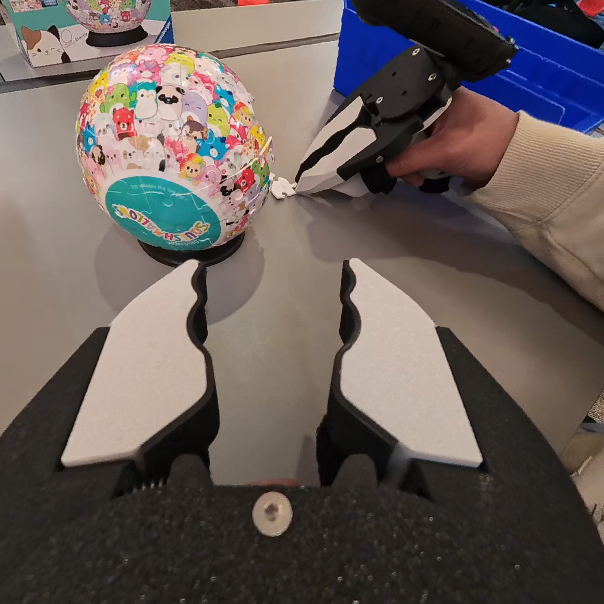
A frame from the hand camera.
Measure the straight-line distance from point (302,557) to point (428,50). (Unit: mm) The segment joining point (302,557) and point (428,50) has a length of 310 mm.
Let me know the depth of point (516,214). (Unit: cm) Looking through the camera, point (516,214) is about 30 cm away.
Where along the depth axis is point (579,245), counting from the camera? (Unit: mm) Seen from the camera, point (579,245) lies at a depth of 287 mm.
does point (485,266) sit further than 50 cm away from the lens no
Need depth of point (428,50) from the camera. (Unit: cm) Point (428,50) appears at a camera distance of 24 cm.
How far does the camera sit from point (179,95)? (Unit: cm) Point (179,95) appears at a camera distance of 16 cm.
